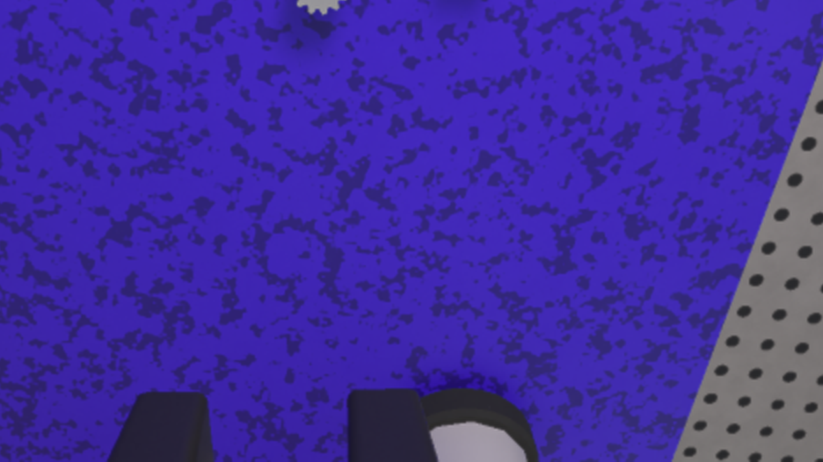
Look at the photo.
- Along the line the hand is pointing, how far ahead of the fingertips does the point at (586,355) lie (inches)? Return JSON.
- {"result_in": 11.9}
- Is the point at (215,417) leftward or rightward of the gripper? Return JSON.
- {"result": "left"}
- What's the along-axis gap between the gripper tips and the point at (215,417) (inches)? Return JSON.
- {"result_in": 11.7}
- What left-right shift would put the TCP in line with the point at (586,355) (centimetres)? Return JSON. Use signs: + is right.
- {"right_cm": 14.8}
